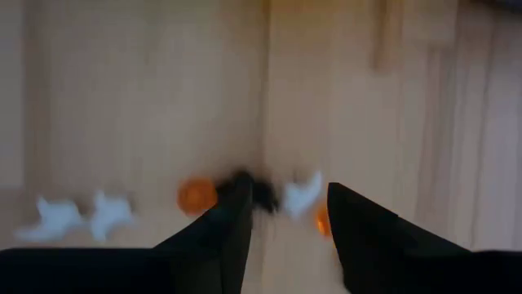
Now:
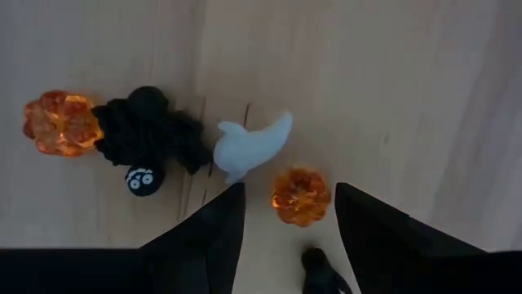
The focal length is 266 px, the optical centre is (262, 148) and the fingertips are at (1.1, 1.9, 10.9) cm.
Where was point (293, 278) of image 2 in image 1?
[332, 276]
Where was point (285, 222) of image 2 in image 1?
[325, 238]
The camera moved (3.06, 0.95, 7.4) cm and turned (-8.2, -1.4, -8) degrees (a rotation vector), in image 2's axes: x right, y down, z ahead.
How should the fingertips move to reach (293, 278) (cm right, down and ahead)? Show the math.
Match in image 1: (332, 276)
Lens distortion: small
With the camera's turn undone = (332, 276) rotated by (8.2, 1.4, 8) degrees = (320, 241)
Parallax in y = 241 - 278 = -37 px
Pixels from centre = 241 - 148 = 93 px
Depth = (focal length · move down - pixels from centre · move ahead) / parallax = (266 · 0.95 - 93 · 7.4) / (-37) = (252.7 - 688.2) / (-37) = -435.5 / (-37) = 11.8 cm
Right of the camera = (x - centre x) · depth / focal length = (293 - 262) · 11.8 / 266 = 1.4 cm
Down from the camera = (y - centre y) · depth / focal length = (278 - 148) · 11.8 / 266 = 5.8 cm
From the fingertips = (right, down, depth) - fingertips = (1.4, 5.8, 11.8) - (1.1, 1.9, 10.9) = (0.3, 3.9, 0.9) cm
If I closed now, would that point be between the fingertips? no
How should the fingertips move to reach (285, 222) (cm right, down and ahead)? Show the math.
Match in image 1: (325, 238)
Lens distortion: small
With the camera's turn undone = (325, 238) rotated by (8.2, 1.4, 8) degrees = (319, 206)
Parallax in x = 319 - 285 = 34 px
Pixels from centre = 319 - 262 = 57 px
Depth = (focal length · move right - pixels from centre · move ahead) / parallax = (266 · 3.06 - 57 · 7.4) / 34 = (813.96 - 421.8) / 34 = 392.16 / 34 = 11.5 cm
Right of the camera = (x - centre x) · depth / focal length = (285 - 262) · 11.5 / 266 = 1.0 cm
Down from the camera = (y - centre y) · depth / focal length = (222 - 148) · 11.5 / 266 = 3.2 cm
From the fingertips = (right, down, depth) - fingertips = (1.0, 3.2, 11.5) - (1.1, 1.9, 10.9) = (-0.1, 1.3, 0.6) cm
If I closed now, would that point be between the fingertips? maybe
